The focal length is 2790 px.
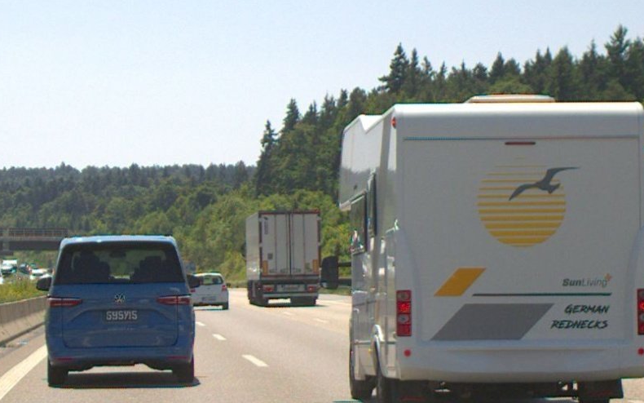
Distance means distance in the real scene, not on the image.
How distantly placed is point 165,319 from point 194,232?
43.5 inches

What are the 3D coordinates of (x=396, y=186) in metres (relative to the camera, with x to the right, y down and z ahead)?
(0.74, -0.15, 28.03)

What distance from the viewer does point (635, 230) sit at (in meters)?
24.0

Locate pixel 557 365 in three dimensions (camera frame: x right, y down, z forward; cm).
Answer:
(200, 139, 2388)

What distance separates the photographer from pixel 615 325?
24.0 metres

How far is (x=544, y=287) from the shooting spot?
23955mm

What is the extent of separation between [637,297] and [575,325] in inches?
23.0

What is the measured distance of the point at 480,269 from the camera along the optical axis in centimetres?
2392

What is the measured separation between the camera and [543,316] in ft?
78.5

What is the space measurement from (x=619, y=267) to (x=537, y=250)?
726 millimetres

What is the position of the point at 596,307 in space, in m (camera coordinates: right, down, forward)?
(2.34, 0.89, 23.98)

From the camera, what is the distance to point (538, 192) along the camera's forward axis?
2399 cm

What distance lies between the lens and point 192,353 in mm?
33054

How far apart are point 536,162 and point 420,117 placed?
179cm

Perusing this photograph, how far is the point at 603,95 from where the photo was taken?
24.2 metres

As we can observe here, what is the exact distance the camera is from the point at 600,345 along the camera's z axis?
23876 millimetres
